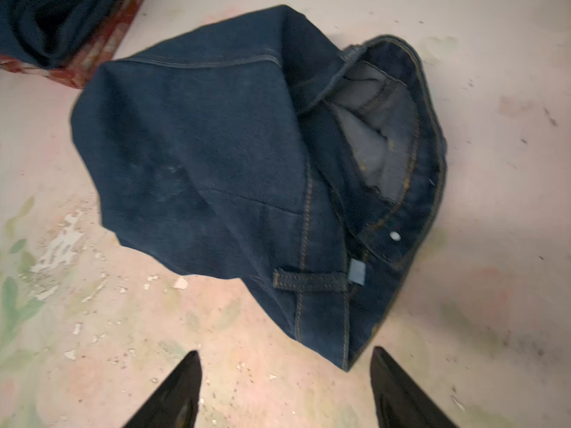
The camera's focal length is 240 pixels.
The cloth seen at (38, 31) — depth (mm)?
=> About 318 millimetres.
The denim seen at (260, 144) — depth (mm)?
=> About 183 millimetres.
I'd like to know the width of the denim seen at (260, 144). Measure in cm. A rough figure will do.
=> Looks like 34 centimetres.
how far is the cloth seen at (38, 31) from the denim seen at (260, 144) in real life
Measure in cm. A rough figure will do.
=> 38 centimetres or so.
